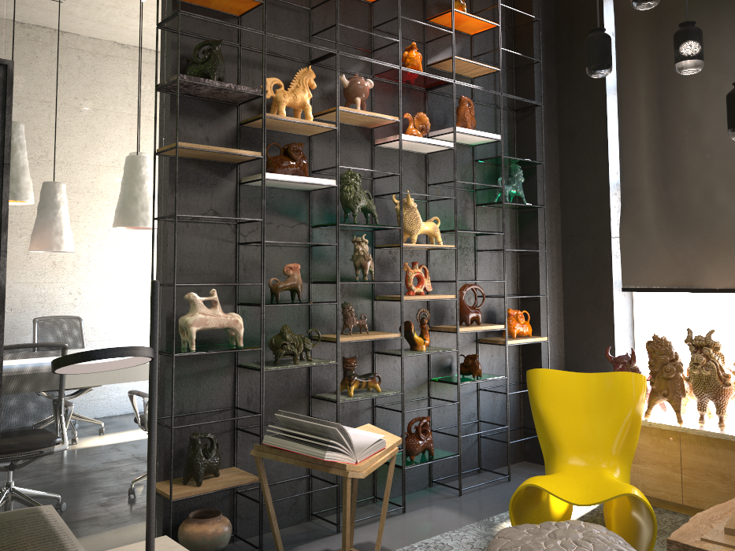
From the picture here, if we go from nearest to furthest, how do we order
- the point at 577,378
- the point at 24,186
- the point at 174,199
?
1. the point at 24,186
2. the point at 174,199
3. the point at 577,378

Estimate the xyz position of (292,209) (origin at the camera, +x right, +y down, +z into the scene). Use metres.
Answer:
(-0.44, -0.39, 4.11)

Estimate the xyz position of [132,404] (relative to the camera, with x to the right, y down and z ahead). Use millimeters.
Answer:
(-1183, 646, 3568)

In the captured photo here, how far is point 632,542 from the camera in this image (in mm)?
3568

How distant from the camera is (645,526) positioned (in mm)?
3456

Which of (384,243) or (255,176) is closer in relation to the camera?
(255,176)

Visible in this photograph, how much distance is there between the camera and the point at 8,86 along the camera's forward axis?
315cm

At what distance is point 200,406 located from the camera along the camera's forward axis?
12.3 feet

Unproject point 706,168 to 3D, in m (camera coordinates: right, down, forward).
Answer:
(2.28, -0.72, 4.65)

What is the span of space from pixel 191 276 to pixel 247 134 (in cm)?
87

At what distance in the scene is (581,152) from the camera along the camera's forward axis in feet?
17.7

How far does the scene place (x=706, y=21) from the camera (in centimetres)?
462

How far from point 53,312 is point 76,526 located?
1025mm

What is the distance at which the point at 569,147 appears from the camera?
5.47m

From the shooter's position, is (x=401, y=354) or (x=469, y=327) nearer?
(x=401, y=354)

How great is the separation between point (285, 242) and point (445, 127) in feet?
5.93

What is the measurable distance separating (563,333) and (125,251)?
3.47 m

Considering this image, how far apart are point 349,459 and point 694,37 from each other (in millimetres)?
2485

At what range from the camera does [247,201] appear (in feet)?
12.8

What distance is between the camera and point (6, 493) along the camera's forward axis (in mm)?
3202

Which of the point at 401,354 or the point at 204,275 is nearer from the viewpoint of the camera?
the point at 204,275

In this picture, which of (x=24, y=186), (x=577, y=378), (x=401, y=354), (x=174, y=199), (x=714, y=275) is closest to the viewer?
(x=24, y=186)

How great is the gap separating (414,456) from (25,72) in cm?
308
